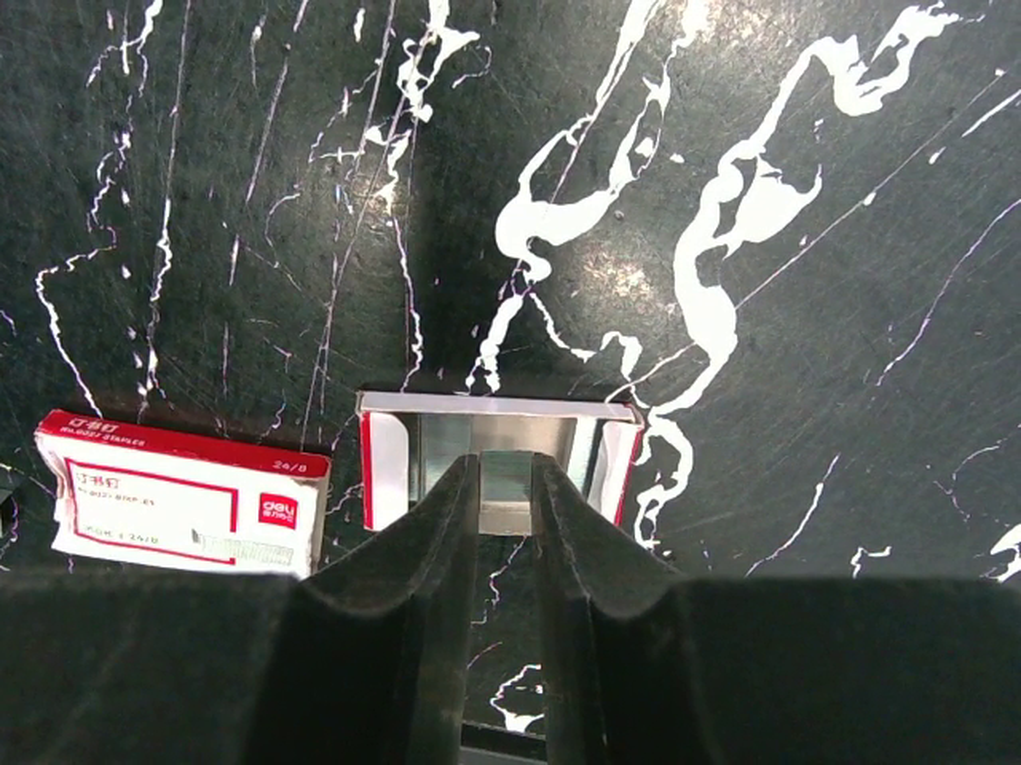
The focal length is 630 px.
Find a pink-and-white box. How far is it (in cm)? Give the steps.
Pixel: (147, 494)
Edge pixels: (58, 481), (321, 525)
Size in the image = sqrt((321 - 58)**2 + (525 - 481)**2) = 267 px
True size ~ 6.5 cm
Distance from the camera = focal length * true size / size in the image = 630 * 6.5 / 267 = 15.3 cm
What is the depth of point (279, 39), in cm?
11.6
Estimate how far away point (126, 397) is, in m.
0.155
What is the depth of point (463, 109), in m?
0.123
